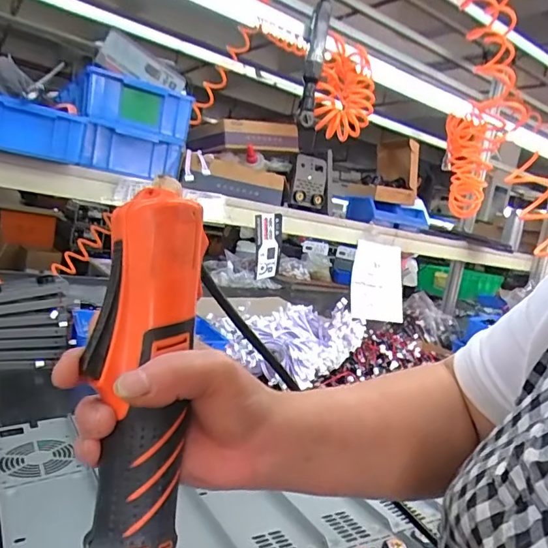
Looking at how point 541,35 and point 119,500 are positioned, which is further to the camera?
point 541,35

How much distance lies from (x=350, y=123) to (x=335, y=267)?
1.889m

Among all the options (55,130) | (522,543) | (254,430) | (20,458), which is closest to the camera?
(522,543)

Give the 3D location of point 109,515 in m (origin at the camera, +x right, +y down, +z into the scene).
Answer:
(-0.074, 0.109, 0.214)

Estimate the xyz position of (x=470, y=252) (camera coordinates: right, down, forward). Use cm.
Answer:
(65.9, -7.3, 159.1)

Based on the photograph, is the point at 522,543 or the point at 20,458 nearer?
the point at 522,543

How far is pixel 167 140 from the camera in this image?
0.925 metres

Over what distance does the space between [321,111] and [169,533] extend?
95.1cm

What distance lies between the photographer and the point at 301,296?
2541 millimetres

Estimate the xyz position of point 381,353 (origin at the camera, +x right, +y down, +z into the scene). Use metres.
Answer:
(0.277, 0.203, 1.216)

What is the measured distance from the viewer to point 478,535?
0.207 meters

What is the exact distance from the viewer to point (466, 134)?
133.2 cm

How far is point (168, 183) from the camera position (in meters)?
0.250

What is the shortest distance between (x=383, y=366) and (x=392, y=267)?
0.283m

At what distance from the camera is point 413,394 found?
31.9cm

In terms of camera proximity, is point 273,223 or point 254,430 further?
point 273,223

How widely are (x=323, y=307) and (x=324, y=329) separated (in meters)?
1.523

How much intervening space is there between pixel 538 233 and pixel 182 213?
1.982m

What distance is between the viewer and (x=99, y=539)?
0.214m

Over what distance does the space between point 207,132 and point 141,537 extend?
94.9cm

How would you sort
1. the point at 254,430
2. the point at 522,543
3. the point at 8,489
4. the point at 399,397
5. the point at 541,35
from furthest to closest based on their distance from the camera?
the point at 541,35 > the point at 8,489 > the point at 399,397 > the point at 254,430 > the point at 522,543

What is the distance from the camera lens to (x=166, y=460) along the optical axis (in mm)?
223

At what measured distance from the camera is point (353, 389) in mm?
305
